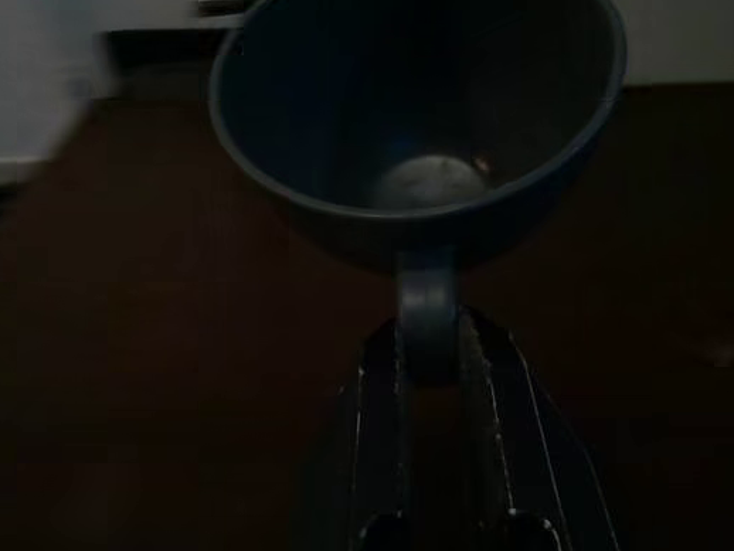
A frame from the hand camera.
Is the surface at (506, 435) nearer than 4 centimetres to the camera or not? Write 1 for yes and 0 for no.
0

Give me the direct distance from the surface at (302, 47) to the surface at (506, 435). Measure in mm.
Around 121 millimetres, point to point.

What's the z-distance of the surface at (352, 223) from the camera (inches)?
Somewhere near 4.2 inches.

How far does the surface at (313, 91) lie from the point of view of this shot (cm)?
About 16.6 centimetres.

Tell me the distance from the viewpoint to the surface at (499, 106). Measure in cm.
Around 17.0 centimetres.

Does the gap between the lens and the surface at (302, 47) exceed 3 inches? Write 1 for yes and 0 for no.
1

